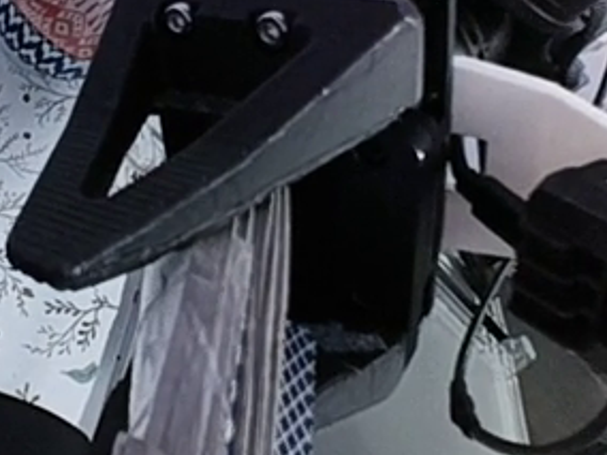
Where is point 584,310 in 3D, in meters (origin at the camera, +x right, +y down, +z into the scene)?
(0.057, 0.017, 0.140)

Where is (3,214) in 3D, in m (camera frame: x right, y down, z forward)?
(-0.177, -0.006, 0.406)

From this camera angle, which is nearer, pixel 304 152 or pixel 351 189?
pixel 304 152

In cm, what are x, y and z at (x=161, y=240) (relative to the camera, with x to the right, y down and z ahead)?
(-2.1, 0.2, 10.9)

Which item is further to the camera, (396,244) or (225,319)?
(396,244)

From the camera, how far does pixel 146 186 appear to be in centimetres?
11.3

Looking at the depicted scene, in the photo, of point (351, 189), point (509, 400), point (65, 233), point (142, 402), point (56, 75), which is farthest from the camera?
point (509, 400)

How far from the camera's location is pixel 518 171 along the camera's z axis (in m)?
0.16

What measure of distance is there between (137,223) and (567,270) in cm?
8.4

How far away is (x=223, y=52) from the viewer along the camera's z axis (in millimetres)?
141

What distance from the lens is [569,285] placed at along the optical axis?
5.51 inches

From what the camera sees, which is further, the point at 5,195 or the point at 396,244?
the point at 5,195

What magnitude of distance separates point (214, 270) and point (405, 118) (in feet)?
0.21

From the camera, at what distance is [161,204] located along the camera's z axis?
11.1cm

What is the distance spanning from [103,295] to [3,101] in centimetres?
15.1

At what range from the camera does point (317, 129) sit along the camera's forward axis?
0.398 ft

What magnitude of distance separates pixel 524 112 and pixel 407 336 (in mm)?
59

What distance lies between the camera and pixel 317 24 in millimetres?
132

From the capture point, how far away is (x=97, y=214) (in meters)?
0.11

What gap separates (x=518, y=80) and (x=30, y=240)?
11.0cm

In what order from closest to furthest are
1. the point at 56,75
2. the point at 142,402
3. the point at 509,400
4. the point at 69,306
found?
1. the point at 142,402
2. the point at 69,306
3. the point at 56,75
4. the point at 509,400

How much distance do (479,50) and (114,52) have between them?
0.12 meters

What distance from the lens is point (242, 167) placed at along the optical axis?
0.11 metres
